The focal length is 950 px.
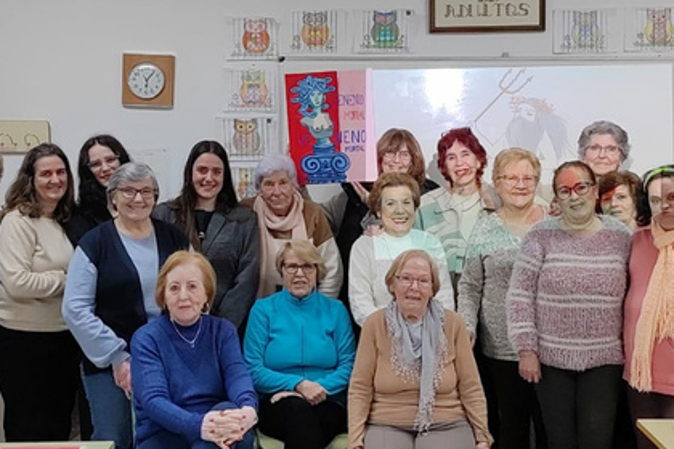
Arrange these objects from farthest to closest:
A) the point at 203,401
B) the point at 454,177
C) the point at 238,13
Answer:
1. the point at 238,13
2. the point at 454,177
3. the point at 203,401

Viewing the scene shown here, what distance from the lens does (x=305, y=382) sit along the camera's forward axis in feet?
11.1

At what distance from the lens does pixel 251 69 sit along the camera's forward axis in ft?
15.0

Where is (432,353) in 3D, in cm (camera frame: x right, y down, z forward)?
(32, 43, 319)

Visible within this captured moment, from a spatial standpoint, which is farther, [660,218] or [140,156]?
[140,156]

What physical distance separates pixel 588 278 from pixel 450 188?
0.82 meters

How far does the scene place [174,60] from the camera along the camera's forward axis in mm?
4594

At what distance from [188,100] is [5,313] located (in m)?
1.47

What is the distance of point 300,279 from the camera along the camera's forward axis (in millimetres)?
3451

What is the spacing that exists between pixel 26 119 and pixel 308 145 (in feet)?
4.56

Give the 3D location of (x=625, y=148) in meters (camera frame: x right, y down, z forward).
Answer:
(1.27, -0.34, 4.17)

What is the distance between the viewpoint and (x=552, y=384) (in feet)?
11.1

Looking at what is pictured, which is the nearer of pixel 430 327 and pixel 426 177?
pixel 430 327

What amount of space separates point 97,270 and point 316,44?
1708mm

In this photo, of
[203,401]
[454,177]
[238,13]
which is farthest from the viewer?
[238,13]

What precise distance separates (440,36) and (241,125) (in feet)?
3.45

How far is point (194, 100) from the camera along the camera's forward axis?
461cm

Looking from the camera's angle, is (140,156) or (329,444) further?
(140,156)

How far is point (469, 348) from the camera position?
10.8 ft

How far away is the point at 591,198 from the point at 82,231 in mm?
1937

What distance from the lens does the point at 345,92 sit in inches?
178

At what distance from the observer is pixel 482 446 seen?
321 centimetres

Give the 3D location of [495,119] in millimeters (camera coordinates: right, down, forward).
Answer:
(746, -496, 4453)
